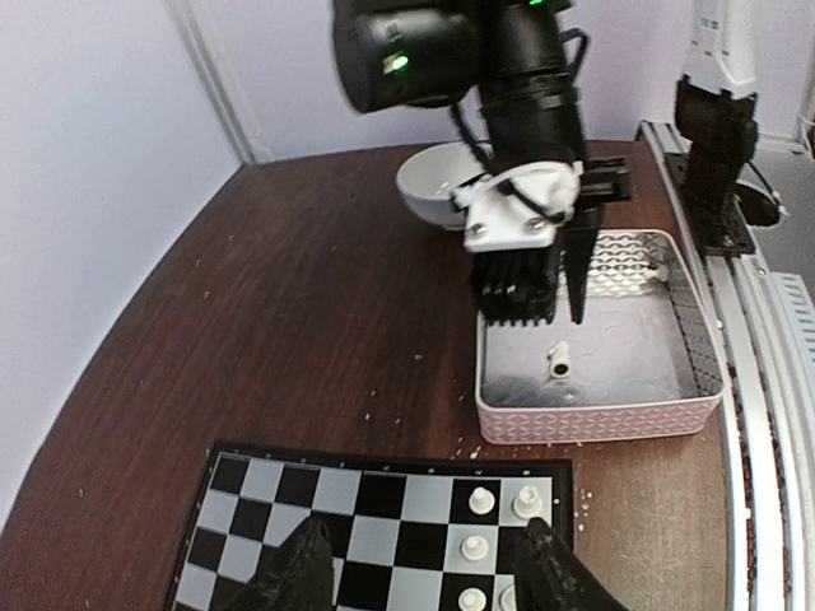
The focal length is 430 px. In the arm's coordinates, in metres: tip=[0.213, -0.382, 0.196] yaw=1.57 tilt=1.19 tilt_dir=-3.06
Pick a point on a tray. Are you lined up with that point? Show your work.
Tray: pixel (646, 378)
Where the gripper would land if lowered vertically: (481, 601)
Error right in the image ≈ 0.138 m
Error up in the image ≈ 0.146 m
Image right, in the arm's axes = (cos(yaw), sin(yaw)) = (cos(1.57), sin(1.57)) = (0.001, 1.000)
Image up, in the arm's axes = (-sin(yaw), cos(yaw)) = (-1.000, 0.001)
Move = error right × image right + error up × image up = 0.138 × (0.001, 1.000) + 0.146 × (-1.000, 0.001) = (-0.146, 0.138) m
Target = tip + move = (0.213, -0.382) + (-0.146, 0.138) = (0.067, -0.244) m
Distance to move = √((-0.146)² + 0.138²) = 0.201 m
Lined up (within 0.02 m)? 0.201 ≥ 0.02, so no
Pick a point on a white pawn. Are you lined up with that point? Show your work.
White pawn: pixel (527, 505)
Where the gripper would land if lowered vertically: (481, 601)
Error right in the image ≈ 0.031 m
Error up in the image ≈ 0.057 m
Image right, in the arm's axes = (cos(yaw), sin(yaw)) = (cos(1.57), sin(1.57)) = (0.001, 1.000)
Image up, in the arm's axes = (-sin(yaw), cos(yaw)) = (-1.000, 0.001)
Move = error right × image right + error up × image up = 0.031 × (0.001, 1.000) + 0.057 × (-1.000, 0.001) = (-0.057, 0.031) m
Target = tip + move = (0.213, -0.382) + (-0.057, 0.031) = (0.156, -0.351) m
Distance to move = √((-0.057)² + 0.031²) = 0.065 m
Lined up (within 0.02 m)? 0.065 ≥ 0.02, so no
